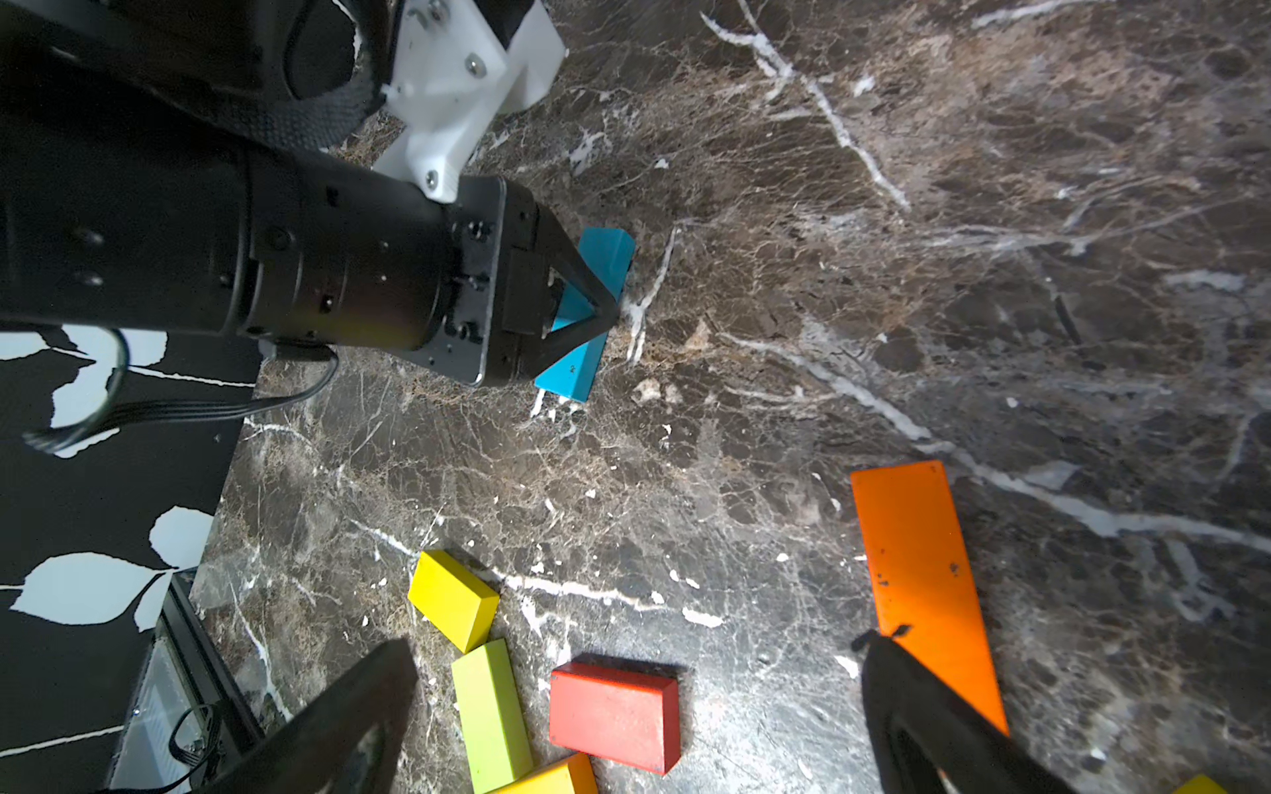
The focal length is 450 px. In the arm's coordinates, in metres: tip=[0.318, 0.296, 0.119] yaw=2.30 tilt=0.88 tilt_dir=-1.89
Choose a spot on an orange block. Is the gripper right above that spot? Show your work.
Orange block: at (920, 566)
Going straight down, the gripper lands at: (766, 605)
Gap right in the image ≈ 0.056 m
Gap up in the image ≈ 0.017 m
Image right, in the arm's axes = (cos(yaw), sin(yaw)) = (cos(2.30), sin(2.30)) = (-0.666, 0.746)
Image up, in the arm's axes = (-sin(yaw), cos(yaw)) = (-0.746, -0.666)
Move = gap right × image right + gap up × image up = 0.056 × (-0.666, 0.746) + 0.017 × (-0.746, -0.666) = (-0.050, 0.030) m
Target = tip + move = (0.318, 0.296) + (-0.050, 0.030) = (0.268, 0.326) m
Length of the move = √((-0.050)² + 0.030²) = 0.058 m
Lined up (within 0.02 m)? 0.058 ≥ 0.02, so no
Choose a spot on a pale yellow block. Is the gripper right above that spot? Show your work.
Pale yellow block: at (452, 597)
Going straight down, the gripper lands at: (766, 605)
Gap right in the image ≈ -0.177 m
Gap up in the image ≈ -0.006 m
Image right, in the arm's axes = (cos(yaw), sin(yaw)) = (cos(2.30), sin(2.30)) = (-0.666, 0.746)
Image up, in the arm's axes = (-sin(yaw), cos(yaw)) = (-0.746, -0.666)
Move = gap right × image right + gap up × image up = -0.177 × (-0.666, 0.746) + (-0.006) × (-0.746, -0.666) = (0.122, -0.128) m
Target = tip + move = (0.318, 0.296) + (0.122, -0.128) = (0.440, 0.168) m
Length of the move = √(0.122² + (-0.128)²) = 0.177 m
Lined up (within 0.02 m)? 0.177 ≥ 0.02, so no
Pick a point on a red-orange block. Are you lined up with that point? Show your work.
Red-orange block: at (615, 709)
Going straight down, the gripper lands at: (766, 605)
Gap right in the image ≈ -0.064 m
Gap up in the image ≈ -0.042 m
Image right, in the arm's axes = (cos(yaw), sin(yaw)) = (cos(2.30), sin(2.30)) = (-0.666, 0.746)
Image up, in the arm's axes = (-sin(yaw), cos(yaw)) = (-0.746, -0.666)
Move = gap right × image right + gap up × image up = -0.064 × (-0.666, 0.746) + (-0.042) × (-0.746, -0.666) = (0.074, -0.020) m
Target = tip + move = (0.318, 0.296) + (0.074, -0.020) = (0.392, 0.276) m
Length of the move = √(0.074² + (-0.020)²) = 0.077 m
Lined up (within 0.02 m)? 0.077 ≥ 0.02, so no
